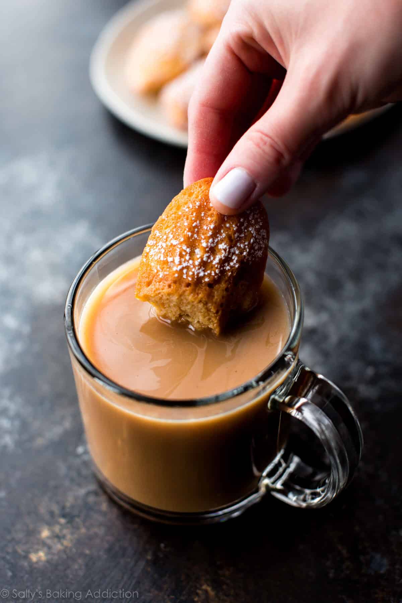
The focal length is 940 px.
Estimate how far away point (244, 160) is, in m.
0.323
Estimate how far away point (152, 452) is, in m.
0.332
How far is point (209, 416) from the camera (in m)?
0.318
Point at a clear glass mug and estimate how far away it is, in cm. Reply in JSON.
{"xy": [214, 430], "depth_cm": 32.3}
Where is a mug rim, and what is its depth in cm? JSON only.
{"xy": [176, 402], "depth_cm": 30.4}
